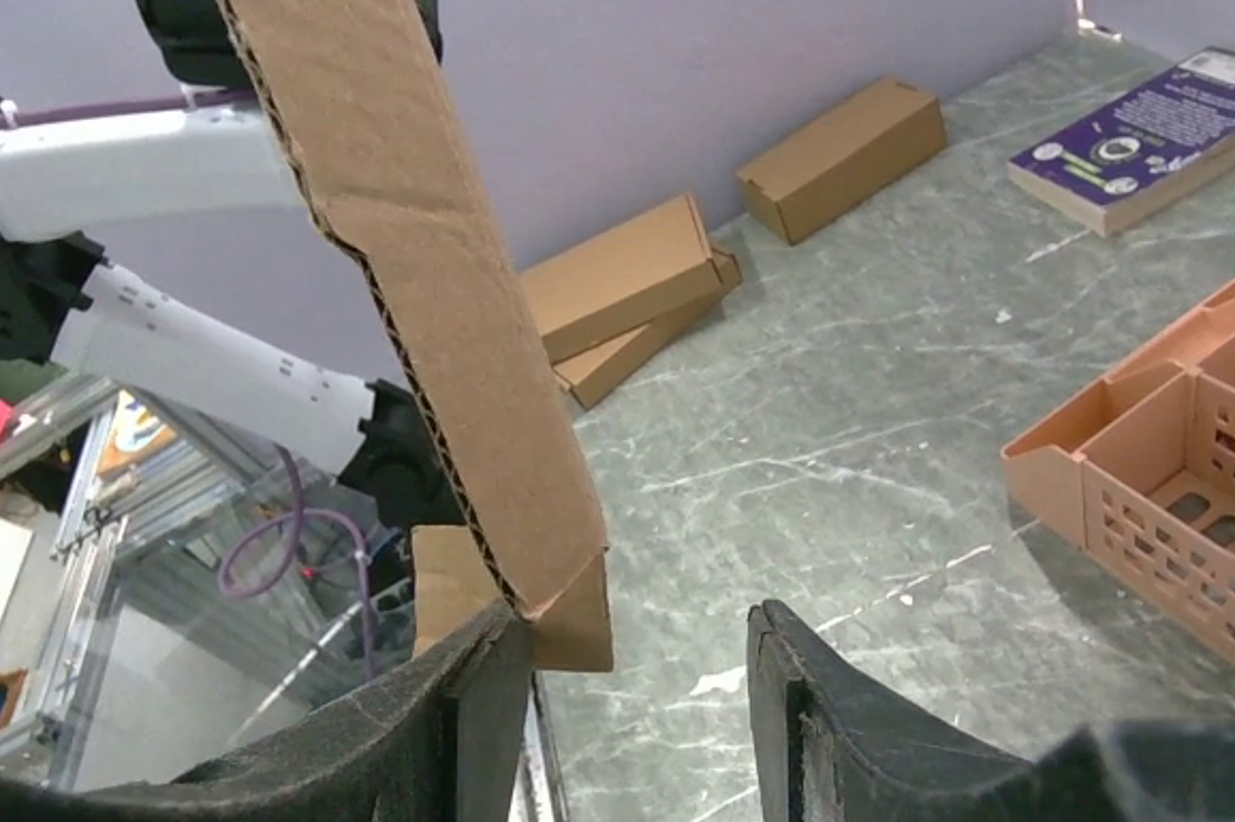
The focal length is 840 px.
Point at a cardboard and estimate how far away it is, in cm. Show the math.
Position in the image: (885, 129)
Endpoints: (754, 215), (936, 98)
Span in the image = √((936 - 754)² + (215 - 98)²) = 216 px
Actual span ≈ 19.7 cm
Distance from the camera = focal length × actual span / span in the image = 840 × 19.7 / 216 = 76.6 cm
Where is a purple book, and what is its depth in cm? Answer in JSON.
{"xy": [1223, 105], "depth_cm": 66.2}
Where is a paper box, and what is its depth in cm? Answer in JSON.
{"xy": [639, 272], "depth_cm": 78.0}
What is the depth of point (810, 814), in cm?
9.0
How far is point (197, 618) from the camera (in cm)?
110.0
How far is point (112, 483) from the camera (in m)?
1.099
